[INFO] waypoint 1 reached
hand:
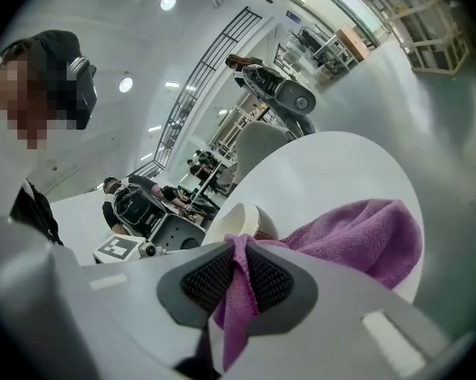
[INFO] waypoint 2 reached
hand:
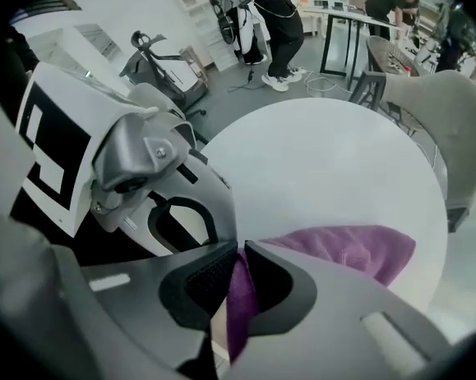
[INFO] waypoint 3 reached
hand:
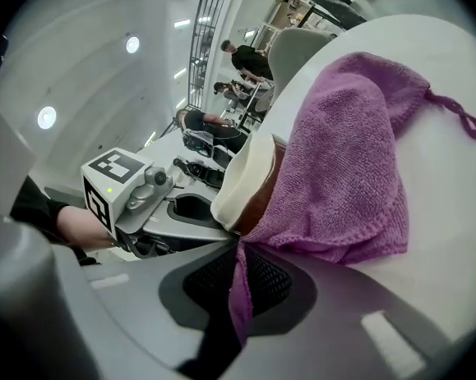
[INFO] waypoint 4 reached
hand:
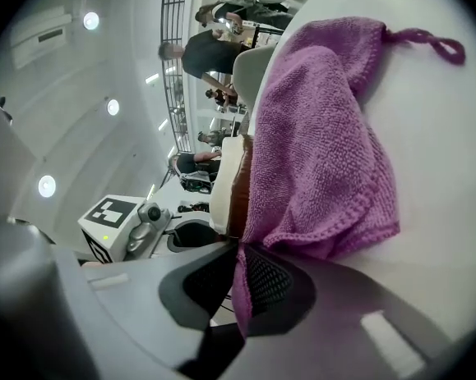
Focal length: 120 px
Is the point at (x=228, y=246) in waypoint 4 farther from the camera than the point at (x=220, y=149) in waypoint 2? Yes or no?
No
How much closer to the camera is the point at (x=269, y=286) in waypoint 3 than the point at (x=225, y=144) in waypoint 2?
15.0 cm
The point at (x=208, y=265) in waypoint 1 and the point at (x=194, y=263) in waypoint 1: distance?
0.9 cm
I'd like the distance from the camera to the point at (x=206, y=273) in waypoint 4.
7.1 cm
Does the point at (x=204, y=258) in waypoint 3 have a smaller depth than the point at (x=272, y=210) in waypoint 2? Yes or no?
Yes
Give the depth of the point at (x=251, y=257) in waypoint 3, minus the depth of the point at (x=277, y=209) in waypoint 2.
-6.4 cm
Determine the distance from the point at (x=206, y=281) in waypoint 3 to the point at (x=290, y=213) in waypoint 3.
7.1 cm
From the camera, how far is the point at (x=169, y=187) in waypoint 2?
7.7 cm
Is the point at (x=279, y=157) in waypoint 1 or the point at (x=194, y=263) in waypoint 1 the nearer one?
The point at (x=194, y=263) in waypoint 1
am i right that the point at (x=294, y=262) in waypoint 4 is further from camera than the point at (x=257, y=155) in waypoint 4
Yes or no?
No
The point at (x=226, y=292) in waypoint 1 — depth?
9.3 cm
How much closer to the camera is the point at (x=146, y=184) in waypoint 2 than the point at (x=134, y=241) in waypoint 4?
4.6 cm
